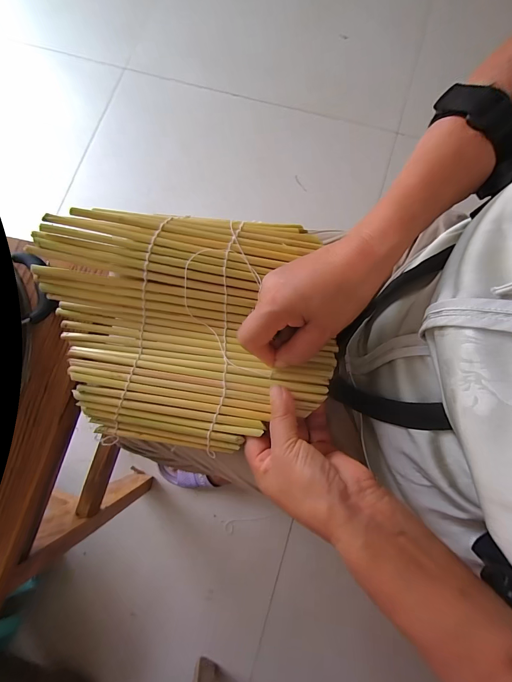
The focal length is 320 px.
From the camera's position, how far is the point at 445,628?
177 mm

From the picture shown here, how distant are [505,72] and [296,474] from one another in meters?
0.314

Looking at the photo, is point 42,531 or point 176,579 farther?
point 176,579

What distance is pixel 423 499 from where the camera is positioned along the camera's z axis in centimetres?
25.6

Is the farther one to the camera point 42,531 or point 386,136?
point 386,136

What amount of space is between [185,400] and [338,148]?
0.827 metres

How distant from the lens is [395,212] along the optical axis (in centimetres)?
21.9

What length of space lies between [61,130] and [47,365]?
4.239ft

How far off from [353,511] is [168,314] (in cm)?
22.7

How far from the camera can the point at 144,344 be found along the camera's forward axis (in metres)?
0.307

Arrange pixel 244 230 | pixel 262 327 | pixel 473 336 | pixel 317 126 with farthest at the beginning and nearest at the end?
pixel 317 126, pixel 244 230, pixel 262 327, pixel 473 336

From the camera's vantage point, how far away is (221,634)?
0.658 metres

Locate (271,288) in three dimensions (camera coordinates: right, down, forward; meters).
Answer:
(0.011, -0.039, 0.233)

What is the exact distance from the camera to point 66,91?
1111mm

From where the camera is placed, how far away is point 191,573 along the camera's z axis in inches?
27.17

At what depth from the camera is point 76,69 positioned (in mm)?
1068

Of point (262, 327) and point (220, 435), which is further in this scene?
point (220, 435)

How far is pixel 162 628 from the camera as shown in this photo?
65.2 centimetres

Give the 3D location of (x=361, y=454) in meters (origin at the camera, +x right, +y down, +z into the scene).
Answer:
(0.095, 0.103, 0.286)

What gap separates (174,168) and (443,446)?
915mm

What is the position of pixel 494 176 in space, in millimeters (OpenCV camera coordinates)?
(177, -122, 235)

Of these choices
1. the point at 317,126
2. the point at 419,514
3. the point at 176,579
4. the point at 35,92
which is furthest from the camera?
the point at 35,92

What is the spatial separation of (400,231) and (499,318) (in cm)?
8.4
